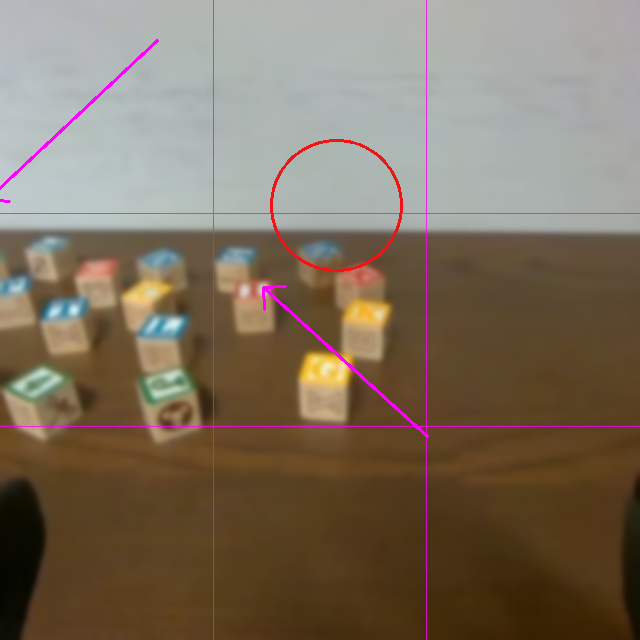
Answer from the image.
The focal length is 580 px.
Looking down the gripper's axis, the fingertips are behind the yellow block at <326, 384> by 227 millimetres.
